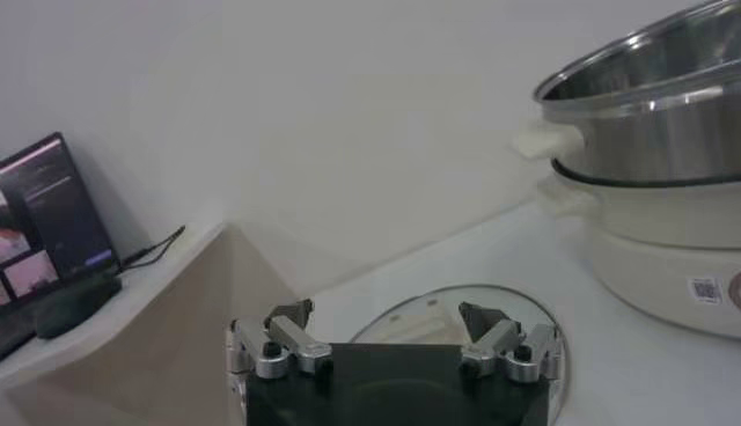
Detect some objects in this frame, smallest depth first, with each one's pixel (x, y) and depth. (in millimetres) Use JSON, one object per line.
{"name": "stainless steel steamer pot", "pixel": [659, 105], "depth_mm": 243}
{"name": "white electric cooker", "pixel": [640, 133], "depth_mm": 260}
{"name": "black laptop", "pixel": [53, 237], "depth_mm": 648}

